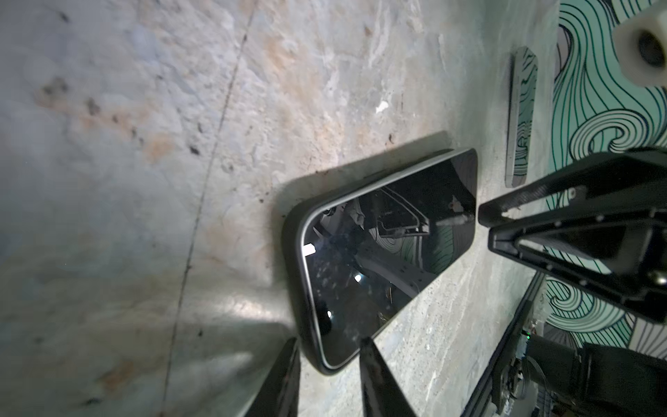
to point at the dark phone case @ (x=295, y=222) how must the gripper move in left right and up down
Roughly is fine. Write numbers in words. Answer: Left: zero inches, then up: two inches.
